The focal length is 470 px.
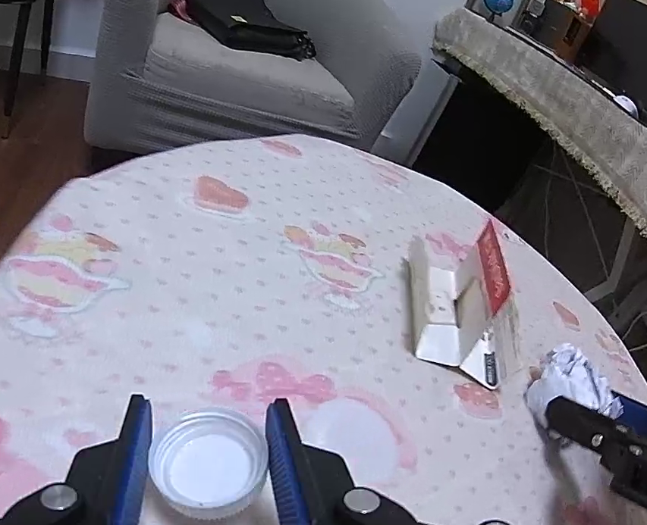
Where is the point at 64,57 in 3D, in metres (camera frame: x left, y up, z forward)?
(0.819, 0.712, 1.275)

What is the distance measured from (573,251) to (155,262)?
1504 millimetres

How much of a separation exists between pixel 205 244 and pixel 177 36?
0.91m

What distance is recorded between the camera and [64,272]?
15.9 centimetres

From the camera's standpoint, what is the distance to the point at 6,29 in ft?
3.80

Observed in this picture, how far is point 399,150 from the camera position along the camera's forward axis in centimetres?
163.7

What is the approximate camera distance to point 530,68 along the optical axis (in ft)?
3.73

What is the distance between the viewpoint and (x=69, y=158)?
102.0 cm

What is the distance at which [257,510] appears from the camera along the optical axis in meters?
0.13

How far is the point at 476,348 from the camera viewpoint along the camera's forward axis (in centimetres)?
24.4

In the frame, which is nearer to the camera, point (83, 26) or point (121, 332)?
point (121, 332)

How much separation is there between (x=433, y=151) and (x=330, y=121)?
0.62m

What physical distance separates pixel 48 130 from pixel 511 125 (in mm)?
1465

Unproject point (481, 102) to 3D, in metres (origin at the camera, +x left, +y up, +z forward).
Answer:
(-0.544, 0.522, 1.427)

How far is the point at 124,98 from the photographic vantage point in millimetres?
863

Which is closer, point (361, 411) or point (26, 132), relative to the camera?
point (361, 411)

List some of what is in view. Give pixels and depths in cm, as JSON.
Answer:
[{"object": "pink cartoon tablecloth", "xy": [212, 276], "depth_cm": 19.6}, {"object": "white round plastic lid", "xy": [210, 467], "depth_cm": 11.5}, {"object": "paper ball", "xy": [573, 379], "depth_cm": 22.0}]

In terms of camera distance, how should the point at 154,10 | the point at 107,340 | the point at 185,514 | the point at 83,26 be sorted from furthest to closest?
the point at 83,26
the point at 154,10
the point at 107,340
the point at 185,514
